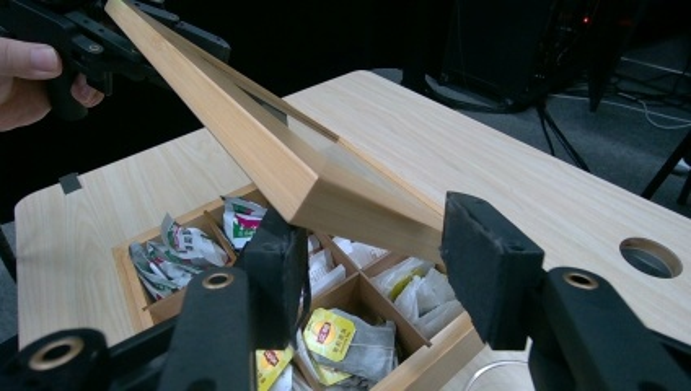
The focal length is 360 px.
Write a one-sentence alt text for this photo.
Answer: A divided box of tea bags and sachets sits on a table with its lid raised, seen between the black fingers of a gripper.
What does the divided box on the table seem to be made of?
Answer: Light-coloured wood
Say how far the yellow-tagged teabag at (326, 338) is from pixel (431, 287). No need to be exact.
Answer: 8 cm
What is the distance between the camera and the yellow-tagged teabag at (326, 338)? No need to be exact.
Answer: 24 cm
Could you estimate how far pixel (546, 329) is from the camera? No need to be exact.
Answer: 7 cm
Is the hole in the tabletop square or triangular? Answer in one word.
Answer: Round
